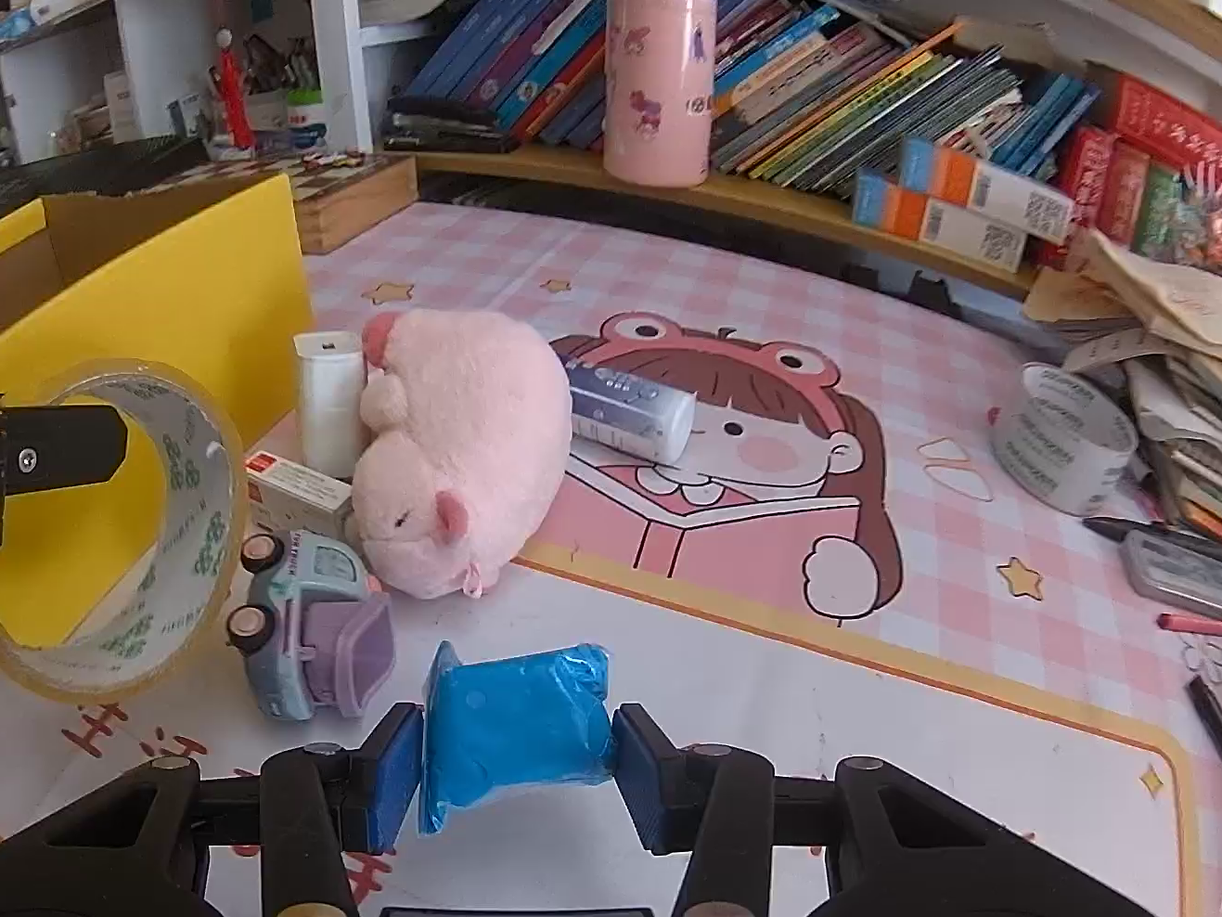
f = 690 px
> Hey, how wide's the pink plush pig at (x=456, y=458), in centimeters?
I'd say 7.2 cm.
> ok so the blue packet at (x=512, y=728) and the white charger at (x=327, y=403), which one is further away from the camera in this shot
The white charger is the more distant one.
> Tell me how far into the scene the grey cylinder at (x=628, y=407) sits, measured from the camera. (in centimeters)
28.2 cm.
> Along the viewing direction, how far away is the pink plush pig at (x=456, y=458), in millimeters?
220 mm or so.
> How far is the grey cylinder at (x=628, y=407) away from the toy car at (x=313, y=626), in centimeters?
Straight line: 16.0 cm.
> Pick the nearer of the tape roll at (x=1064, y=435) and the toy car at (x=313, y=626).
I'd say the toy car.
